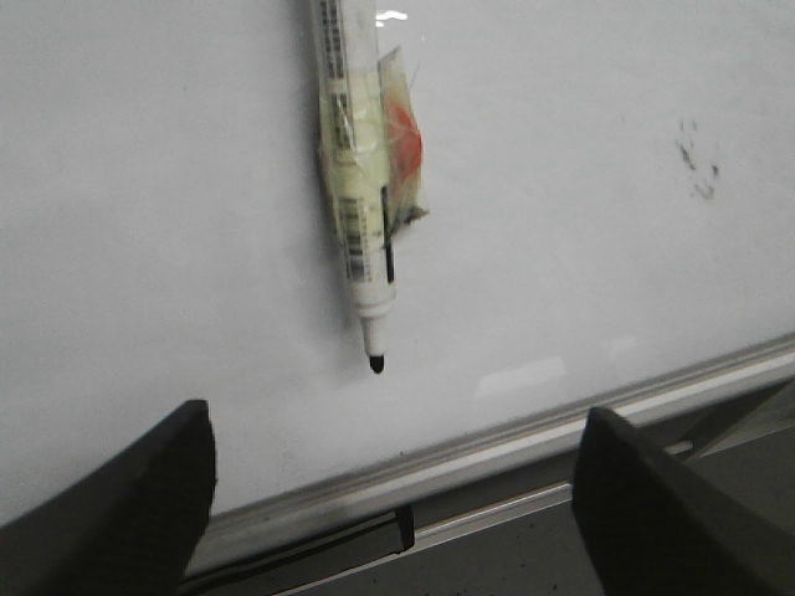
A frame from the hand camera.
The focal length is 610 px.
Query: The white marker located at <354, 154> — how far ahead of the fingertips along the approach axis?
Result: 6.4 cm forward.
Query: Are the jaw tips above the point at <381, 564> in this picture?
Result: Yes.
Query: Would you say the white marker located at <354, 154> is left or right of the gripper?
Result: Looks like left.
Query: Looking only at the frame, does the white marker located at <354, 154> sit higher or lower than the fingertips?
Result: The white marker located at <354, 154> is higher in the frame.
